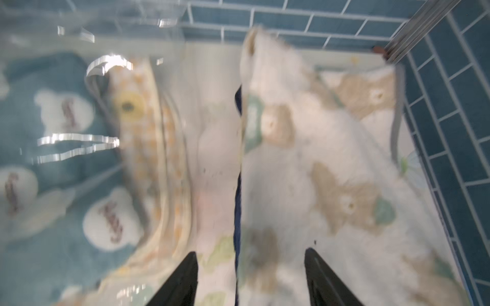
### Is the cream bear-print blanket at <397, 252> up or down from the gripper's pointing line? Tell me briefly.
It's down.

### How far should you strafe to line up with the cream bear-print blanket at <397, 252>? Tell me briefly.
Just about 14.8 cm to the right.

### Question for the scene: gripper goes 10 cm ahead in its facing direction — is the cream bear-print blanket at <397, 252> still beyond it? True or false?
False.

